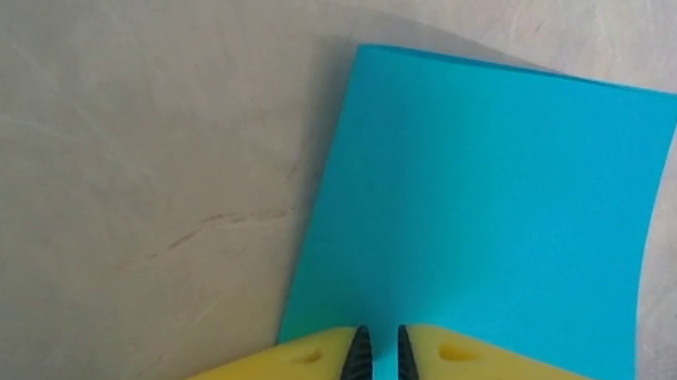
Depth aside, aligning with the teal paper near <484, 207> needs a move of 1.9 centimetres to the right and 1.8 centimetres up.
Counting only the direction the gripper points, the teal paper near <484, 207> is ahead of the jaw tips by 1.7 centimetres.
